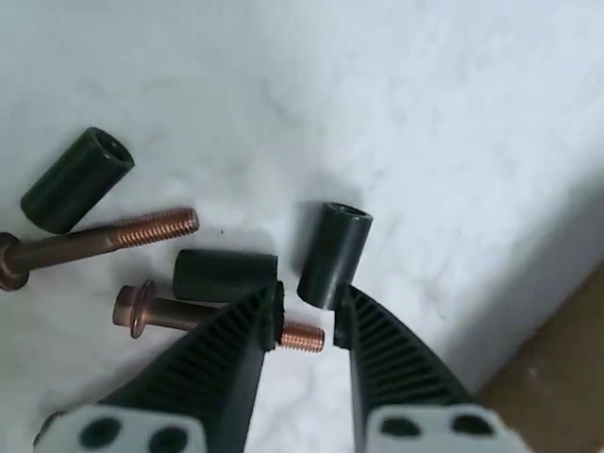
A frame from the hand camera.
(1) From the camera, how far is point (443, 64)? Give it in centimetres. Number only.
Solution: 13
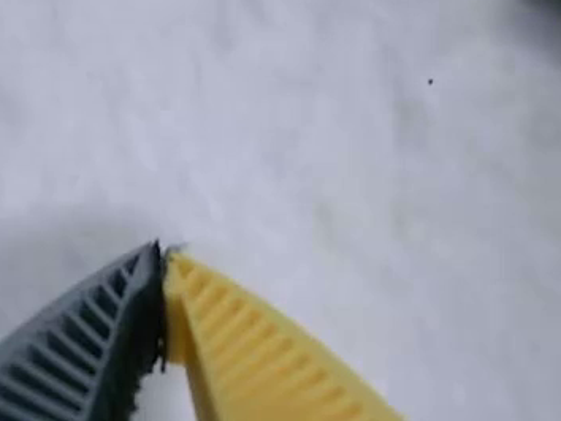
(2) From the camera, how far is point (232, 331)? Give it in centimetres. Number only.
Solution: 11
